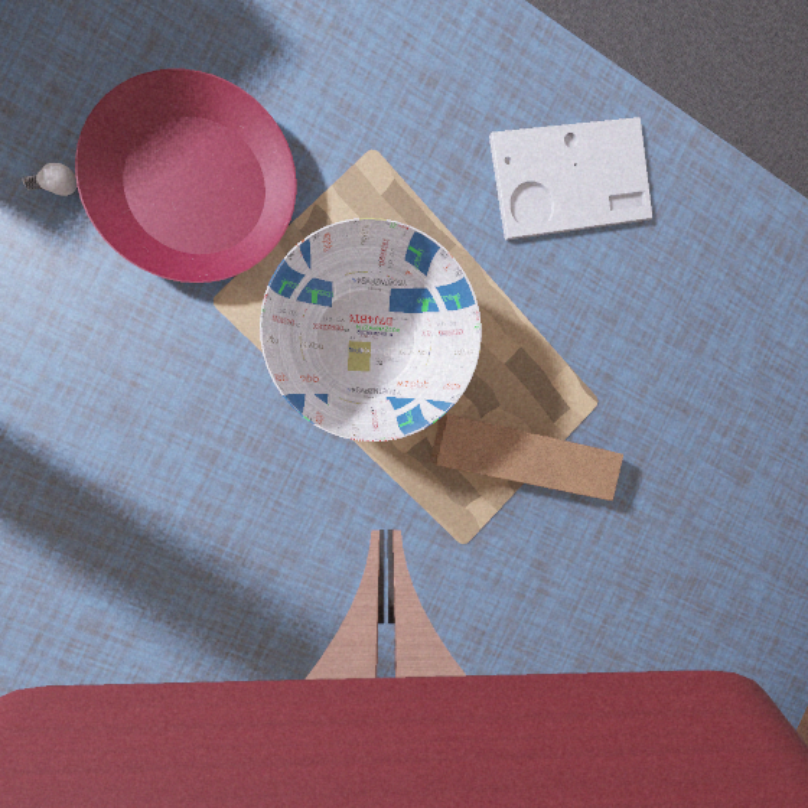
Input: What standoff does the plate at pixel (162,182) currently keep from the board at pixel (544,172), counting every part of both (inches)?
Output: Around 8 inches
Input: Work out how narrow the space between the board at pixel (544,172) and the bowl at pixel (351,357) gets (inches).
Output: Around 4 inches
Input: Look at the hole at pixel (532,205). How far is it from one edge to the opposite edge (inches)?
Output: Around 2 inches
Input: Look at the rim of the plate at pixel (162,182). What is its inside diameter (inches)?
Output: Around 7 inches
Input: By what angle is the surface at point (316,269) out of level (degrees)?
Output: Around 58 deg
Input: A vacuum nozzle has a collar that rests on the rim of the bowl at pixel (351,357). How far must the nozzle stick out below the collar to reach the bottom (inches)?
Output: Around 3 inches
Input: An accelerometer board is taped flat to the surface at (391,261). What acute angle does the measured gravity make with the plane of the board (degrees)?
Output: Around 36 deg
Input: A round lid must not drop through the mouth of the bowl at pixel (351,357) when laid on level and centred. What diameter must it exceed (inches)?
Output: Around 7 inches
